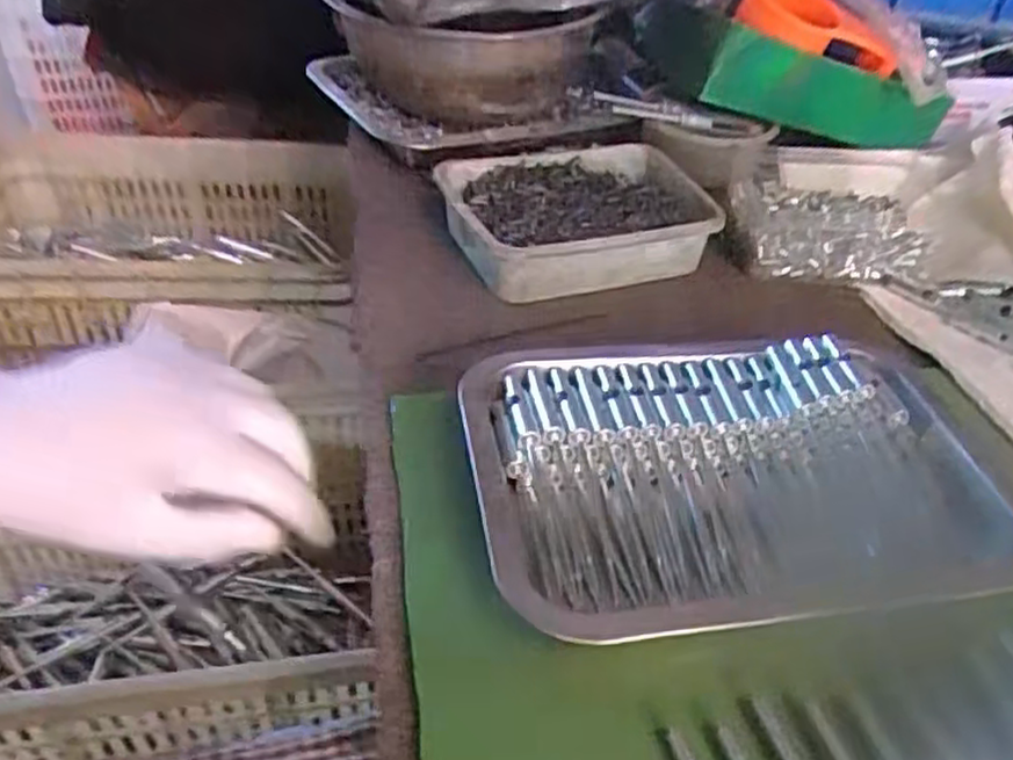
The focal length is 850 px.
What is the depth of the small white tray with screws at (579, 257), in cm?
60.1
